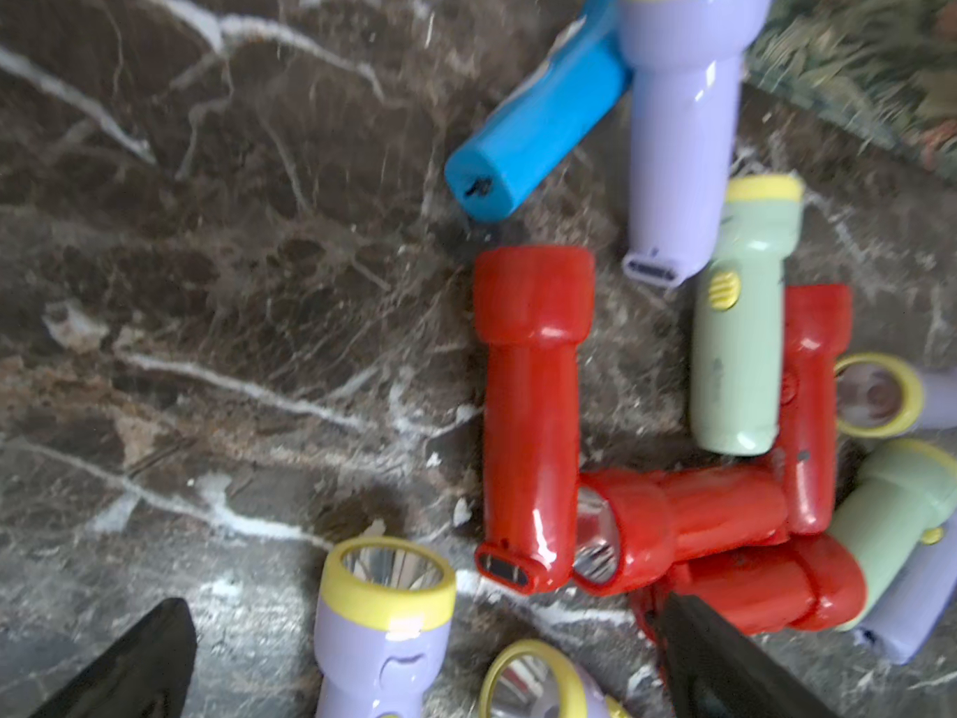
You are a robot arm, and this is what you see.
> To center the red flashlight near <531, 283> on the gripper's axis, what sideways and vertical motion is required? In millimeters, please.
right by 37 / up by 36
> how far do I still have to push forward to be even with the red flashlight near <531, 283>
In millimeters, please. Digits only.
94
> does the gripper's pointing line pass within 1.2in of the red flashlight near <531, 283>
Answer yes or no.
No.
